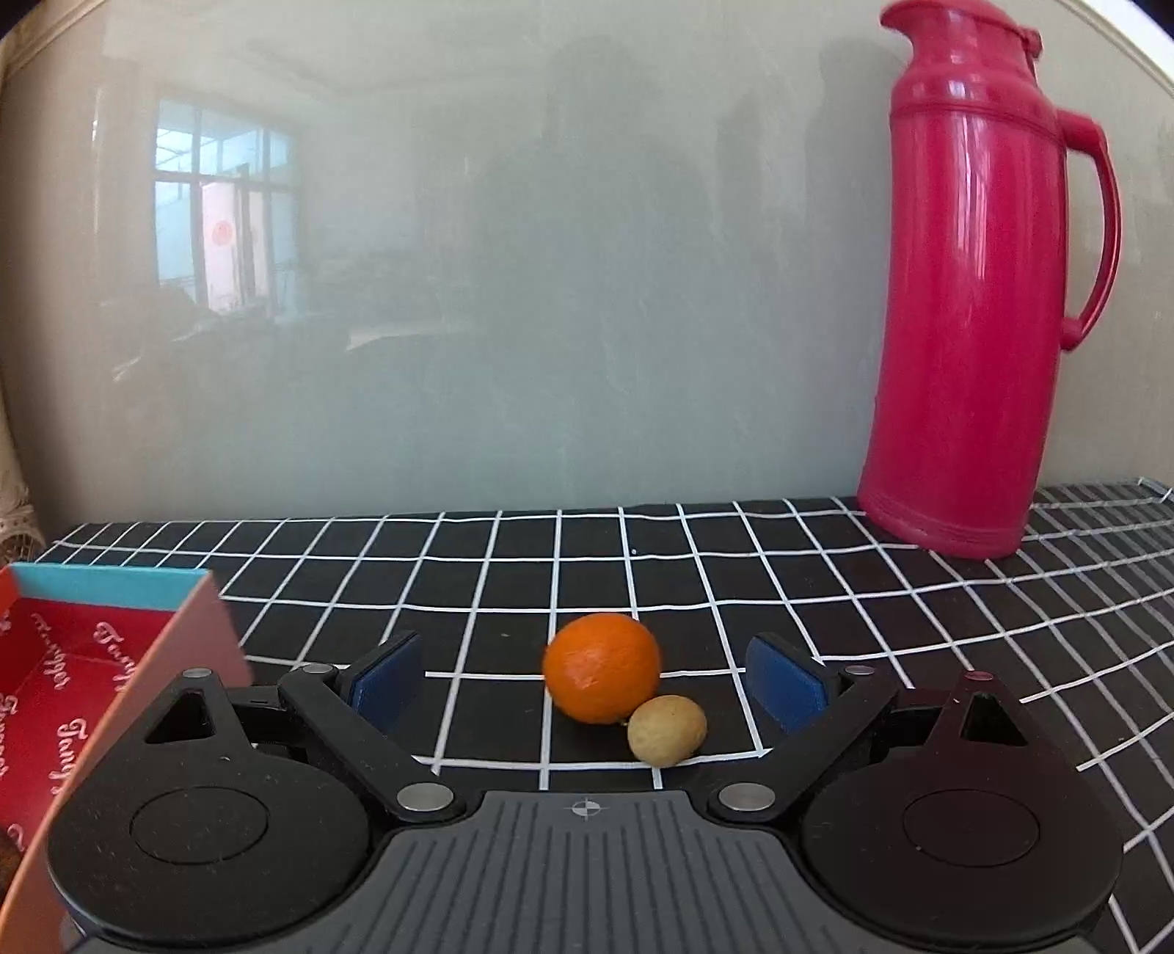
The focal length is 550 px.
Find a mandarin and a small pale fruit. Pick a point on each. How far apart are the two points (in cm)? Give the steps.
Mandarin: pixel (601, 664), depth ≈ 17.6 cm
Small pale fruit: pixel (666, 730), depth ≈ 16.4 cm
Gap across the image ≈ 2.8 cm
Depth gap = 17.6 - 16.4 = 1.2 cm
Distance = √(gap across the image² + depth gap²) = √(2.8² + 1.2²) = 3.0 cm
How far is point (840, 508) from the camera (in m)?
0.35
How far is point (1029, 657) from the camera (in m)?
0.20
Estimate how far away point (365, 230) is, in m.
0.32
